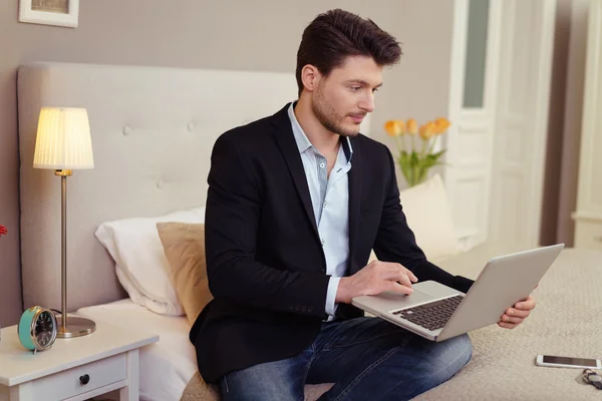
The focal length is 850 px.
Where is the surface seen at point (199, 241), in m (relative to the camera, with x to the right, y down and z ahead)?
(-0.29, 0.12, 2.45)

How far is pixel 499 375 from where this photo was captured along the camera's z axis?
1.91 metres

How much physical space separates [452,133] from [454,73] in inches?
12.1

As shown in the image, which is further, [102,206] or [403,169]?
[403,169]

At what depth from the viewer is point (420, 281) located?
2256 millimetres

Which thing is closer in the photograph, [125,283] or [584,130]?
[125,283]

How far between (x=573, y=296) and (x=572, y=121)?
8.79ft

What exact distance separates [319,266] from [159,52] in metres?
1.18

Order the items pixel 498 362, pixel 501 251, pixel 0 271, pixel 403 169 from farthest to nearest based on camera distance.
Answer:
pixel 403 169, pixel 501 251, pixel 0 271, pixel 498 362

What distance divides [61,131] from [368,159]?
807mm

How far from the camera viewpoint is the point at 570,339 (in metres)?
2.23

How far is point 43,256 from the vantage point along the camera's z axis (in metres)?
2.46

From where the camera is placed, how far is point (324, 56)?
2109 mm

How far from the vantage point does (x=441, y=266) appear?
9.77 feet

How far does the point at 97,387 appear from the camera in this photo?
2.12 meters

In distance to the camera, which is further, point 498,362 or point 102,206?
point 102,206

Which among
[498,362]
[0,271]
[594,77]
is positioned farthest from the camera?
[594,77]

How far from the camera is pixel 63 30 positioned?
8.48 feet

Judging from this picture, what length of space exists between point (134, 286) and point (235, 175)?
2.45 feet

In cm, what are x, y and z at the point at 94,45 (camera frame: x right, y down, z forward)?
(-65, -49, 268)

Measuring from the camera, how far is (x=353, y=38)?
2086 millimetres

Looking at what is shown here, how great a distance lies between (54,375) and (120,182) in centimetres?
80

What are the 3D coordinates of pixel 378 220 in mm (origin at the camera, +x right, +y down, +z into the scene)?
(204, 51, 2234)
